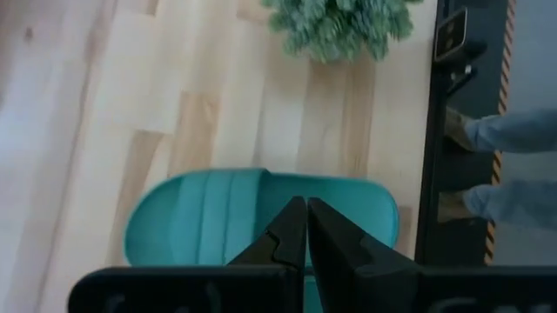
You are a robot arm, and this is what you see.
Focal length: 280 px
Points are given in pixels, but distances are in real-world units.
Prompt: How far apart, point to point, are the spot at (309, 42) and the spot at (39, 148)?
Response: About 0.295 m.

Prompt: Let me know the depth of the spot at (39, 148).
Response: About 0.291 m.

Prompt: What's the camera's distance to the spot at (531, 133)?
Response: About 0.843 m.

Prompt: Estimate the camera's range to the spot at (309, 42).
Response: About 0.247 m.

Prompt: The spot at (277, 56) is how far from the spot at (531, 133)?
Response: About 0.926 m.

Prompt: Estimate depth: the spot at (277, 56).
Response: About 0.316 m.

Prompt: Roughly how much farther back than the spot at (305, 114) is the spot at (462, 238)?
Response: About 0.740 m.

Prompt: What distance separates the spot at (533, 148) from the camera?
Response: About 0.869 m.

